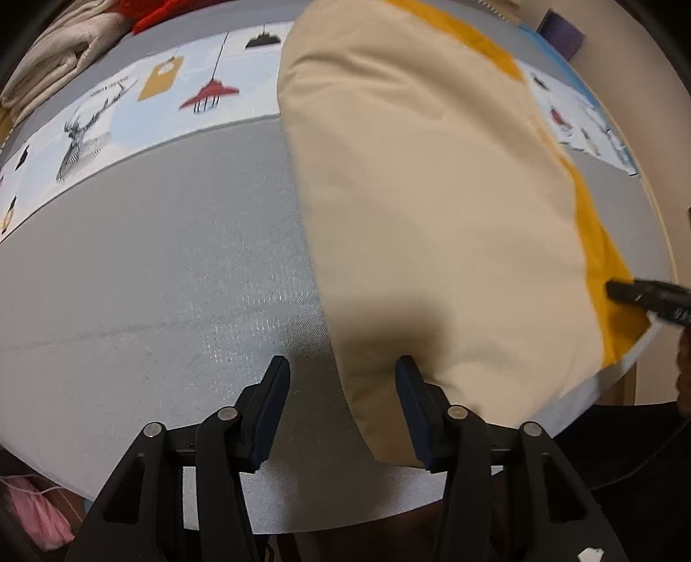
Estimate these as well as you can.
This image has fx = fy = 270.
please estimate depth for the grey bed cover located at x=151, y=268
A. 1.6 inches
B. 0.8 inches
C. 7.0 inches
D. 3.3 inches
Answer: C. 7.0 inches
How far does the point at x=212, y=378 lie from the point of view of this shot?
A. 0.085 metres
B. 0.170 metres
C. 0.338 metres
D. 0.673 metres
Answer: B. 0.170 metres
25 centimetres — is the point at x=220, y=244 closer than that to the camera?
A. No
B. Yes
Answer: B. Yes
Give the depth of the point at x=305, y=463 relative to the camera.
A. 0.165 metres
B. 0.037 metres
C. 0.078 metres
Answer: A. 0.165 metres
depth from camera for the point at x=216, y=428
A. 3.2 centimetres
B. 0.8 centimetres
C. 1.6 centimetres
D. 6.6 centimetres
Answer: D. 6.6 centimetres
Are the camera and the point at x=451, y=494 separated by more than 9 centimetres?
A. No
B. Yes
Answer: A. No
